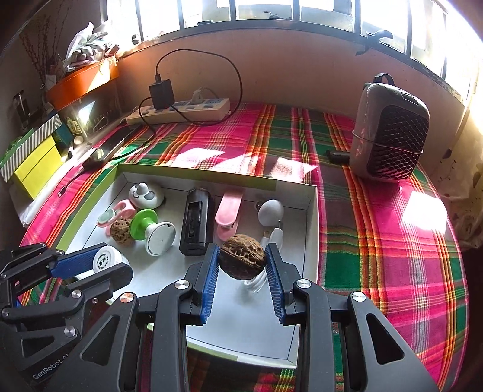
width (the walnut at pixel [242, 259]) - 2.9 centimetres
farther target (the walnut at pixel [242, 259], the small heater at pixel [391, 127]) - The small heater
